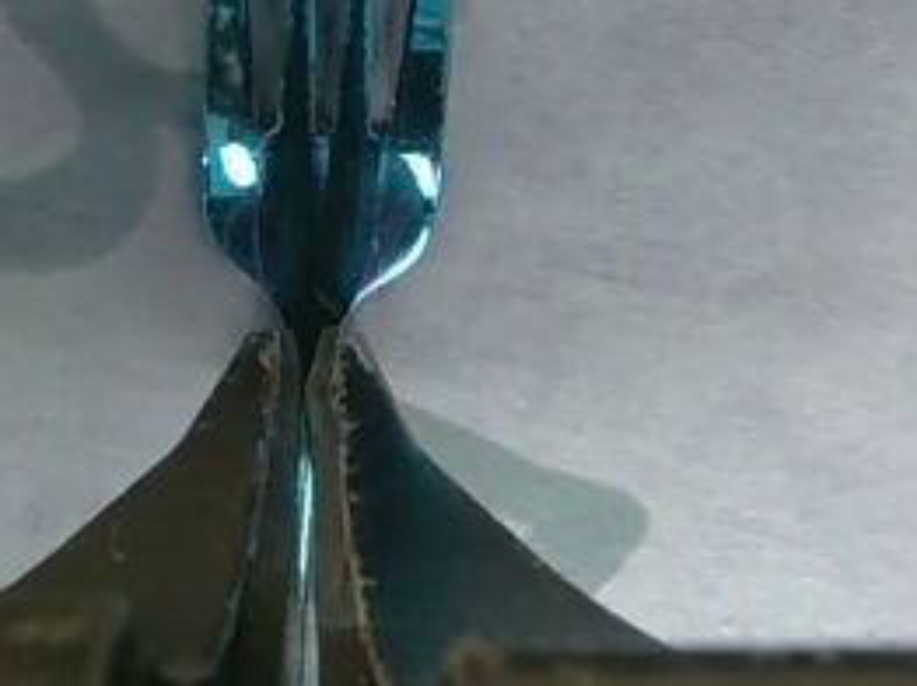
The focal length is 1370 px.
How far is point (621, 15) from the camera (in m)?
0.123
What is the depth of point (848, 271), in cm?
13.6
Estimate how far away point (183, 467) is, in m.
0.103
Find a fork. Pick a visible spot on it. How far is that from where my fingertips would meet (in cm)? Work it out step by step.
Where the fingertips would meet: at (306, 367), depth ≈ 14.9 cm
Fork: at (323, 187), depth ≈ 12.9 cm
Ahead = object depth − fingertip depth = 12.9 − 14.9 = -2.0 cm
Right of the fingertips ≈ 0.1 cm
Down from the fingertips ≈ -2.0 cm
Straight-line distance = √(ahead² + right² + down²) = √((-2.0)² + 0.1² + (-2.0)²) = 2.8 cm
